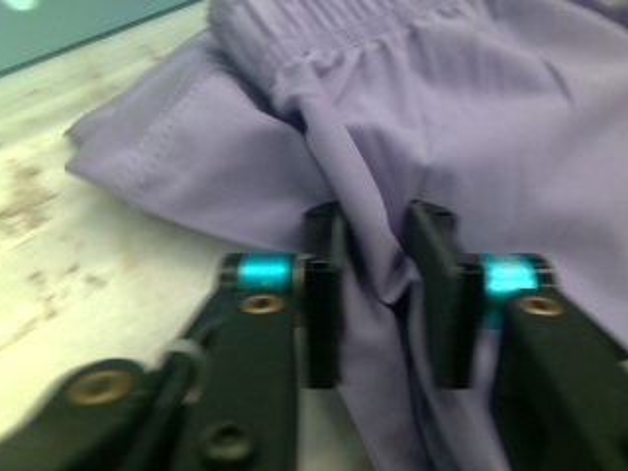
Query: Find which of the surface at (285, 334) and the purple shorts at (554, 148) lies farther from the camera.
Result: purple shorts at (554, 148)
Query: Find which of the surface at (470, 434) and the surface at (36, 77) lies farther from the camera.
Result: surface at (36, 77)
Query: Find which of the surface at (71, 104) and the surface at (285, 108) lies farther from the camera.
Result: surface at (71, 104)
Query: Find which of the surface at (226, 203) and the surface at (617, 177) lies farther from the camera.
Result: surface at (617, 177)
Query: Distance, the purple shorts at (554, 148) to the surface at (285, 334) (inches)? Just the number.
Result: 4
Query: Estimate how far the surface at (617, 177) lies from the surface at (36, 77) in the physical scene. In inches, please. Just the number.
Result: 7
